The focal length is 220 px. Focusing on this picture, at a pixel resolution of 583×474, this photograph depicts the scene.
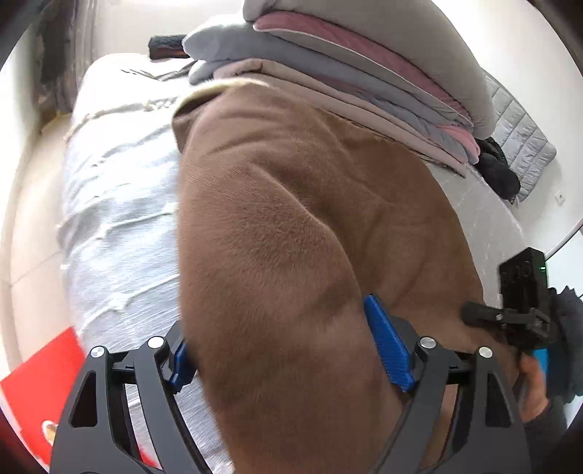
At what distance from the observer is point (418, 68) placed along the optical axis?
0.339m

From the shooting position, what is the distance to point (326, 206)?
12.5 centimetres

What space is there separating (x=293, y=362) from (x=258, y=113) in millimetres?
147

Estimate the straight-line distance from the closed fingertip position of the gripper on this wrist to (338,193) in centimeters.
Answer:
6.9

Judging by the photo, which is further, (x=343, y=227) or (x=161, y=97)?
(x=161, y=97)

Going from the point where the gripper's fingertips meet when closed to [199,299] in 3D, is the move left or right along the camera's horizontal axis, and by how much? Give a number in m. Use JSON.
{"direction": "left", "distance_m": 0.034}

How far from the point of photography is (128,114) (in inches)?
10.93

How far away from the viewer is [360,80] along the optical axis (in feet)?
1.186

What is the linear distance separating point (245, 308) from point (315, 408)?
0.149 feet

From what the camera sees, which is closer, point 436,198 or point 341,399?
point 341,399

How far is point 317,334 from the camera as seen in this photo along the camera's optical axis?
0.079m

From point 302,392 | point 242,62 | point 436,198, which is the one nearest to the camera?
point 302,392

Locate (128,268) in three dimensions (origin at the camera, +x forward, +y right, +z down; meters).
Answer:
(0.149, -0.132, 0.024)

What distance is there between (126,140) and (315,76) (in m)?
0.356

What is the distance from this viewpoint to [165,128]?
0.904 ft

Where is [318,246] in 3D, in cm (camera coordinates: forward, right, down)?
(9.8, 1.2, 0.3)

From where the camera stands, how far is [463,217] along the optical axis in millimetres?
415

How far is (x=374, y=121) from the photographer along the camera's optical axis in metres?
0.425

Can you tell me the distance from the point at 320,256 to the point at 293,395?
5.7 cm

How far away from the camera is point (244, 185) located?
4.07 inches

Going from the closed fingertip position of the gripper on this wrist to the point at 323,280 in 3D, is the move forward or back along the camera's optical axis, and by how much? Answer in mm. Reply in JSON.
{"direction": "back", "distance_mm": 39}

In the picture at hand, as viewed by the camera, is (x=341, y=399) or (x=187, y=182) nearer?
(x=341, y=399)

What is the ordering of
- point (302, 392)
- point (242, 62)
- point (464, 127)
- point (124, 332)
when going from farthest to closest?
point (464, 127)
point (242, 62)
point (124, 332)
point (302, 392)

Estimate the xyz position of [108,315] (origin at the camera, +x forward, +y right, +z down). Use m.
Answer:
(0.122, -0.137, 0.058)

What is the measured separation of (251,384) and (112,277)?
150 millimetres

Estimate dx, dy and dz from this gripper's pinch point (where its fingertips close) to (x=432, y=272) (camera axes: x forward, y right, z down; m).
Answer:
(0.012, 0.107, -0.010)

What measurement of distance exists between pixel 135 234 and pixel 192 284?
13.4cm
